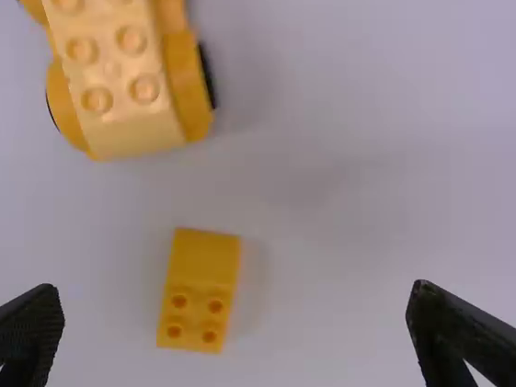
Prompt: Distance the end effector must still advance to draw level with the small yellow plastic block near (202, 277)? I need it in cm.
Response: 5.6 cm

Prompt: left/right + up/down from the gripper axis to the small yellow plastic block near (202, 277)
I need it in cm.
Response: left 1.4 cm, down 4.2 cm

